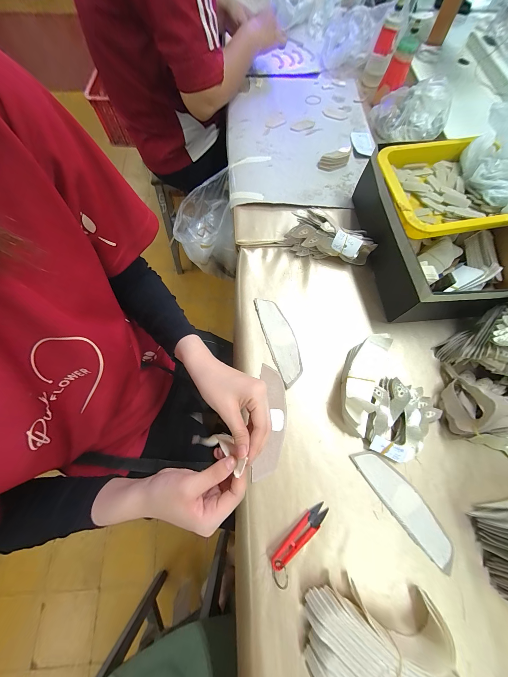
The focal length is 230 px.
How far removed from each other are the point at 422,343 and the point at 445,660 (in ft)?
1.319

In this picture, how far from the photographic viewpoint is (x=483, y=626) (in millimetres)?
297

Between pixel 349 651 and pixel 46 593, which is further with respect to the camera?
pixel 46 593

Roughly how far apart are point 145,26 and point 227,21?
0.346 metres

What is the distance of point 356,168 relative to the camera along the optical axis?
0.562m

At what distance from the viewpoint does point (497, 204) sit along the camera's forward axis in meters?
0.393

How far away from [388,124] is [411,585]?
899mm

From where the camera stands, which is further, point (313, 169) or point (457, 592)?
point (313, 169)

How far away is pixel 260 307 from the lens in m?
0.456

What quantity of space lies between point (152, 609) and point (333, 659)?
785 mm

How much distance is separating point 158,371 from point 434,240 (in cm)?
56.7

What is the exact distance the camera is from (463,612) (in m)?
0.303

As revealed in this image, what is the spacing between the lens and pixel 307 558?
0.324 m

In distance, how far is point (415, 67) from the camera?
67.0cm

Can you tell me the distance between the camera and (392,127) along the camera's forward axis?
56.5 cm

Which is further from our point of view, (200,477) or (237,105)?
(237,105)

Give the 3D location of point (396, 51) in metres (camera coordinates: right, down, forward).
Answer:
(0.341, -0.689, 0.557)

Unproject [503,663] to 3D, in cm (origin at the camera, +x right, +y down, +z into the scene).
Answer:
(30.7, 40.0, 28.5)

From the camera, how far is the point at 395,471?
35.9 centimetres

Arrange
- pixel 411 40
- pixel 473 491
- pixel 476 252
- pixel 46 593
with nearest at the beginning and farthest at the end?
pixel 473 491 < pixel 476 252 < pixel 411 40 < pixel 46 593

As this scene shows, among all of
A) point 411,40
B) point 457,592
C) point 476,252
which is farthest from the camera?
point 411,40

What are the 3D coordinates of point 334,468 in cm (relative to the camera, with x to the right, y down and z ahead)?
(12.6, 20.2, 36.3)

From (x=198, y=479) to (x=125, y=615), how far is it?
41.92 inches
